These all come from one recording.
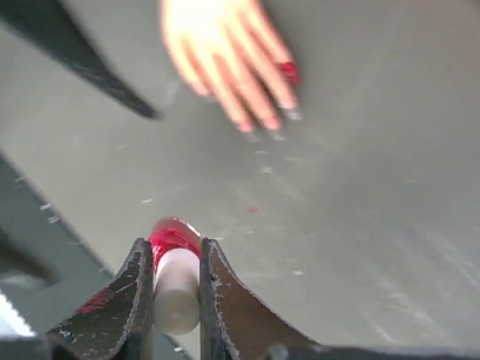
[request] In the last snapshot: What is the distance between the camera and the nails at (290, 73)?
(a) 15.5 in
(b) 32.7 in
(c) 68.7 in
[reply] (a)
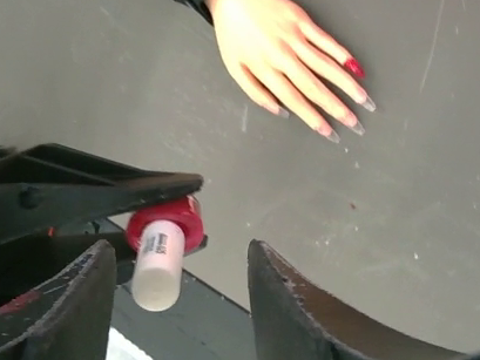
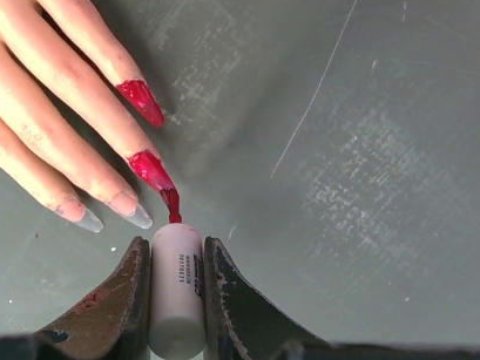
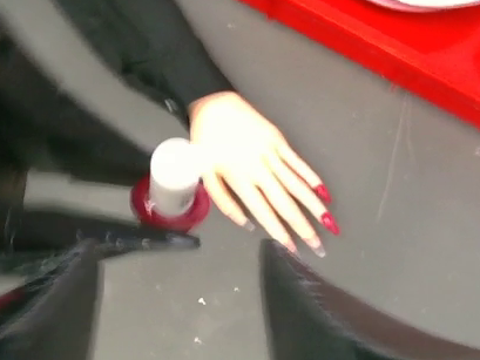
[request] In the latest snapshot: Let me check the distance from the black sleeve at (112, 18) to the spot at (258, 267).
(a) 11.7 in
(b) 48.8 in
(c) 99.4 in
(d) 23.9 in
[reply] (a)
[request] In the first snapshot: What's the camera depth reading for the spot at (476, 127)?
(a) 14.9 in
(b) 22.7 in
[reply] (a)
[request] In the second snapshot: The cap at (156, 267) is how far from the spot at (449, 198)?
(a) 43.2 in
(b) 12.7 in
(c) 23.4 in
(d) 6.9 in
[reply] (b)
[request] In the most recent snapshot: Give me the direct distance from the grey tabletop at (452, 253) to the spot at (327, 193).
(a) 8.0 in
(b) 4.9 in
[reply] (b)
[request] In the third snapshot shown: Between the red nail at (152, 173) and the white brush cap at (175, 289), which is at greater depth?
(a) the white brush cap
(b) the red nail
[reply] (b)
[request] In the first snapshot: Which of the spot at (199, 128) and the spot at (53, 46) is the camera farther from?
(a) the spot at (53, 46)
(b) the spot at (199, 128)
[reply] (b)
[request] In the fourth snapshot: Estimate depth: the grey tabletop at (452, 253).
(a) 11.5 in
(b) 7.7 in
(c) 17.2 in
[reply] (c)
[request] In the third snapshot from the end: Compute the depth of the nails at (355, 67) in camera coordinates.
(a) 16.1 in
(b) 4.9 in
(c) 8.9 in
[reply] (a)
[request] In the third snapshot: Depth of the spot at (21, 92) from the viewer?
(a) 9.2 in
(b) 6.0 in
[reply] (b)
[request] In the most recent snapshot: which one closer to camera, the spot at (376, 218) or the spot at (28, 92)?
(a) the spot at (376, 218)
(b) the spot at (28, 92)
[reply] (b)
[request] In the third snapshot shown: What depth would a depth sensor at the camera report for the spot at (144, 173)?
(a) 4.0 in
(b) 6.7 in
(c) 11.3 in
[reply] (b)
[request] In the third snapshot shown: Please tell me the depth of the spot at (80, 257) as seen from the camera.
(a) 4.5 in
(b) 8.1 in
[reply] (b)
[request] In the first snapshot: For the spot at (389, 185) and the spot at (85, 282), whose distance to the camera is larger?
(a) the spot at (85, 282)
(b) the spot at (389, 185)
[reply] (a)
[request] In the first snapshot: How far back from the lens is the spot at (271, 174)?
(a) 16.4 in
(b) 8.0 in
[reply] (a)
